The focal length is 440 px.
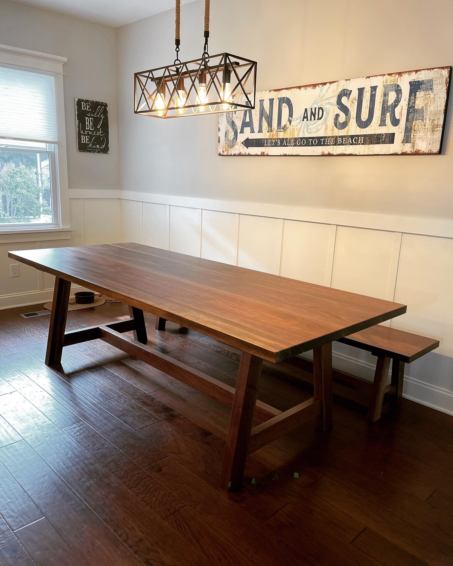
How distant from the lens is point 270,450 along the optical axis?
2.15m

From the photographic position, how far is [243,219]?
3553 millimetres

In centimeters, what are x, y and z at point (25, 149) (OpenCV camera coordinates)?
(-188, -125, 407)

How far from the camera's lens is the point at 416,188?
2.53m

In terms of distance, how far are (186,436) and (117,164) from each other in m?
3.50

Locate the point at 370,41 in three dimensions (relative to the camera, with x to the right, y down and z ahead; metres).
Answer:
(0.86, -1.45, 2.62)

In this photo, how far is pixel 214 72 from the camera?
6.79 ft

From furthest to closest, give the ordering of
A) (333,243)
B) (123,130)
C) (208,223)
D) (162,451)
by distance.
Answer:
(123,130) → (208,223) → (333,243) → (162,451)

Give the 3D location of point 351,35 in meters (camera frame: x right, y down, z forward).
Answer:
(0.78, -1.54, 2.70)

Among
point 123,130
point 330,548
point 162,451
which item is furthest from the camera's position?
point 123,130

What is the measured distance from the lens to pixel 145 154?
14.7 ft

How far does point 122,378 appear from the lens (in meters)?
2.84

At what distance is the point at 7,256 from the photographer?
4129 mm

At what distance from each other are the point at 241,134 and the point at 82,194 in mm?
1990

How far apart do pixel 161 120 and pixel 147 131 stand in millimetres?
238

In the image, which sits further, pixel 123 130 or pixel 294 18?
pixel 123 130

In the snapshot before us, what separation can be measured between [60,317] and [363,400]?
2.04 m

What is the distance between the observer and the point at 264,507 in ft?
5.76

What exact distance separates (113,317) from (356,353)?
7.09 ft

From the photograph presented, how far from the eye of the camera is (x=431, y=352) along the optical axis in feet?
8.52

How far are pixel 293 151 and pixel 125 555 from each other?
2587 mm

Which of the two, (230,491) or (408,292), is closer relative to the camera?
(230,491)

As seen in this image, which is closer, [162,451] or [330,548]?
[330,548]
